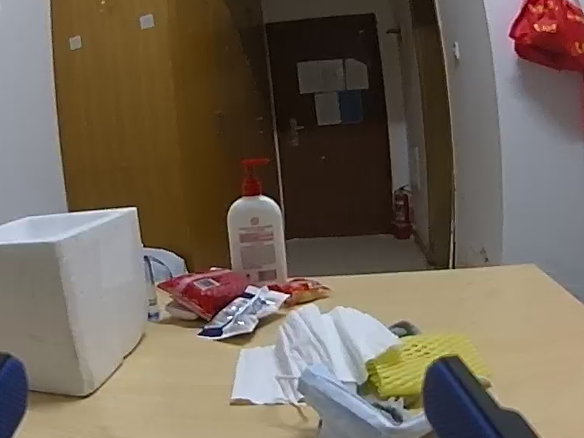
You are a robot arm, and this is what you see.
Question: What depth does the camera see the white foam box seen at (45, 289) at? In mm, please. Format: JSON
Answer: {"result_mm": 416}

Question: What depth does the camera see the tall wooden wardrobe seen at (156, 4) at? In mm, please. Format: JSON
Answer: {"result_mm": 1857}

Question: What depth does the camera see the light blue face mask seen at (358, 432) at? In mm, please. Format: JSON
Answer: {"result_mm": 282}

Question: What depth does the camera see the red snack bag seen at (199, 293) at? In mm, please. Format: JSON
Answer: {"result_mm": 603}

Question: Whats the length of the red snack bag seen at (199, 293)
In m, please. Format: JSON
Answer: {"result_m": 0.101}

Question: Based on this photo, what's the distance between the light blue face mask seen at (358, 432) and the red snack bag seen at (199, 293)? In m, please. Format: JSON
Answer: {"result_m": 0.346}

